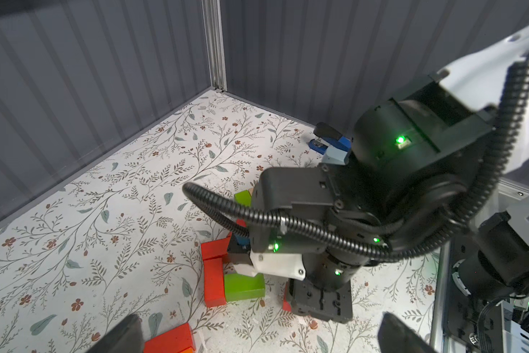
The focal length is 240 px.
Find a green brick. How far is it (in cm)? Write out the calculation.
Position in the image: (241, 286)
Opposite edges: (224, 288), (264, 284)
Apparent span = √((264 − 224)² + (288 − 284)²) = 40 px
Physical span ≈ 6.0 cm
Distance = focal length × physical span ÷ apparent span = 240 × 6.0 ÷ 40 = 36.0 cm
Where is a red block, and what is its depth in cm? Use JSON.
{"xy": [214, 291], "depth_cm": 35.4}
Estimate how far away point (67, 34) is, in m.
0.454
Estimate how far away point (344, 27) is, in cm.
55.3
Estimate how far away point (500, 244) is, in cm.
31.2
